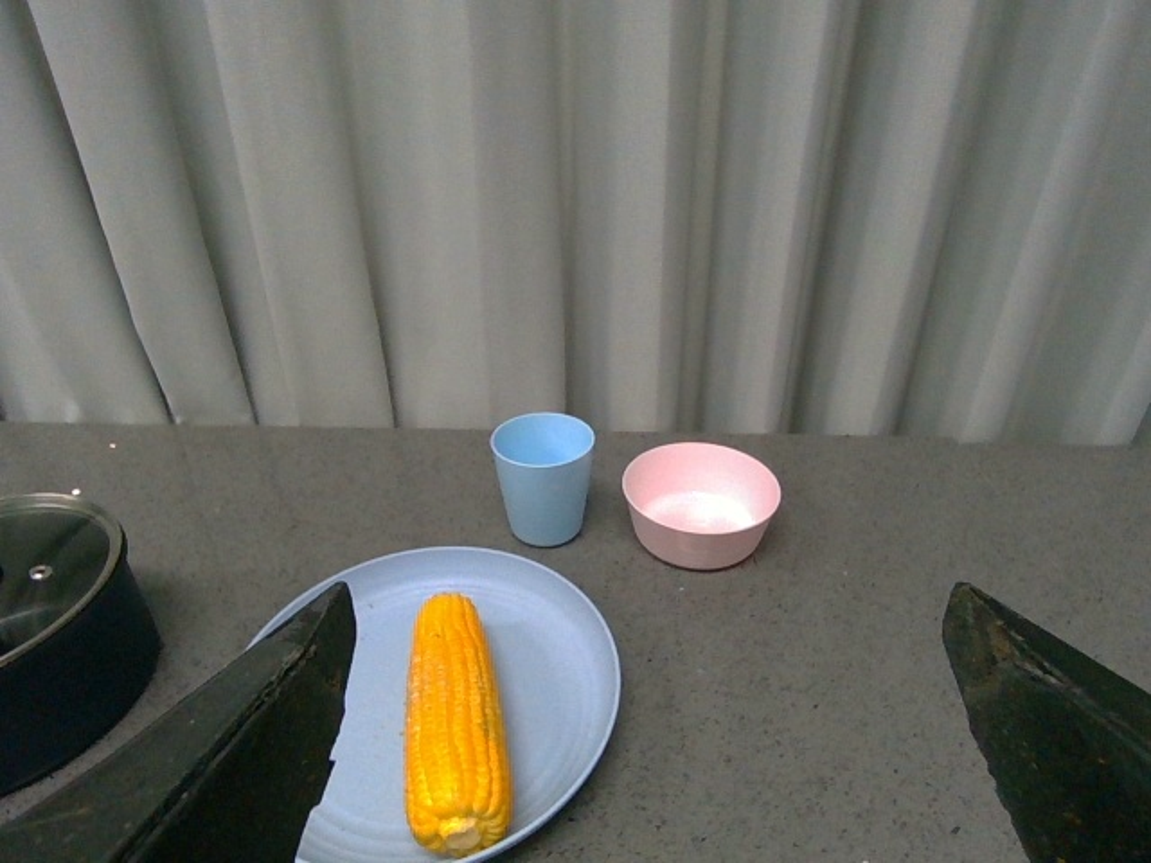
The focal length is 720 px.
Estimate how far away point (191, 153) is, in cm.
61.1
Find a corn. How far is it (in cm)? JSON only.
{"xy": [459, 721], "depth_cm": 35.8}
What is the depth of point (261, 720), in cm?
7.5
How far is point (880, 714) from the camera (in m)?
0.42
